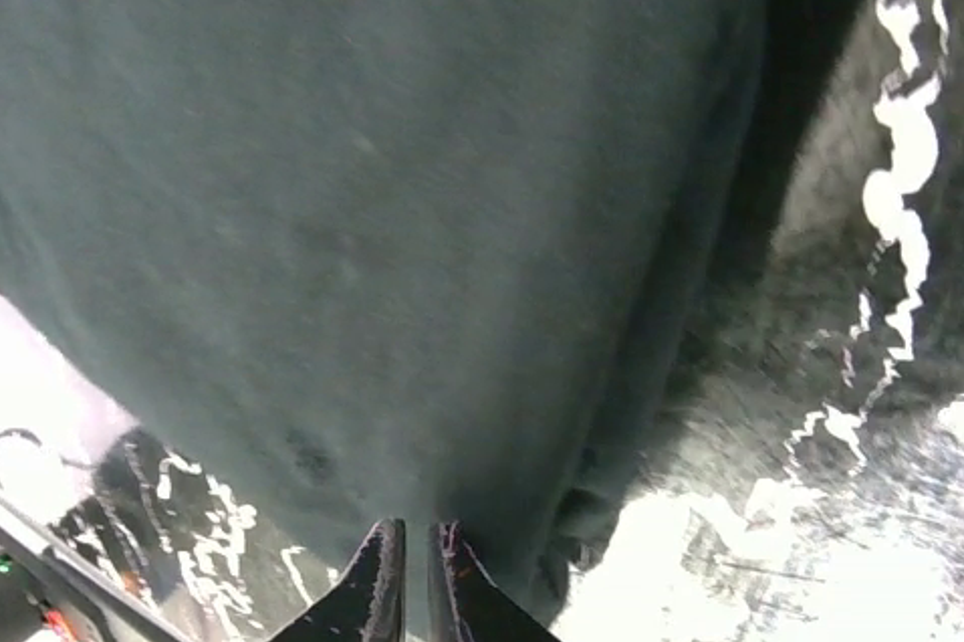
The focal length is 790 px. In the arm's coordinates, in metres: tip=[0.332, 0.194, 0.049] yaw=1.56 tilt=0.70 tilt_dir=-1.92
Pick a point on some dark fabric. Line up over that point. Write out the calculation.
Dark fabric: at (364, 208)
Going straight down, the gripper lands at: (471, 486)
Error right in the picture ≈ -0.027 m
Error up in the picture ≈ 0.052 m
Picture right, in the arm's axes = (cos(yaw), sin(yaw)) = (cos(1.56), sin(1.56)) = (0.011, 1.000)
Picture up, in the arm's axes = (-sin(yaw), cos(yaw)) = (-1.000, 0.011)
Move = error right × picture right + error up × picture up = -0.027 × (0.011, 1.000) + 0.052 × (-1.000, 0.011) = (-0.052, -0.026) m
Goal = tip + move = (0.332, 0.194) + (-0.052, -0.026) = (0.280, 0.168) m
Distance to move = √((-0.052)² + (-0.026)²) = 0.058 m
Already lined up (within 0.02 m)? 0.058 ≥ 0.02, so no
